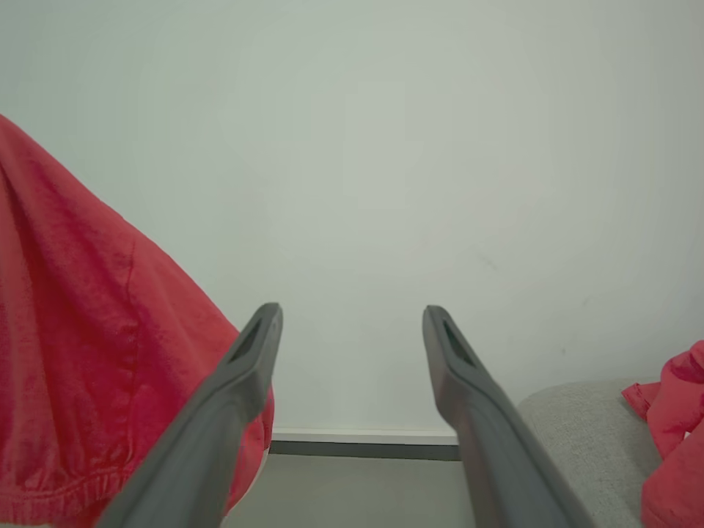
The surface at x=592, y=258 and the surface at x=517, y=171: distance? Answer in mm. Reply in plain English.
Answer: That's roughly 194 millimeters.
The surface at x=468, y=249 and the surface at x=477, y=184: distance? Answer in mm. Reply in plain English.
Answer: That's roughly 108 millimeters.
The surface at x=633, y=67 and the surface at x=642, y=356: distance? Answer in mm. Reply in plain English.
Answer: That's roughly 470 millimeters.
